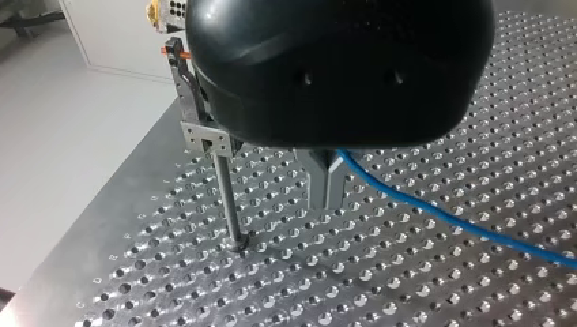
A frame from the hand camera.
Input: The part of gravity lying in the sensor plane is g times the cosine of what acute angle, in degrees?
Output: 46
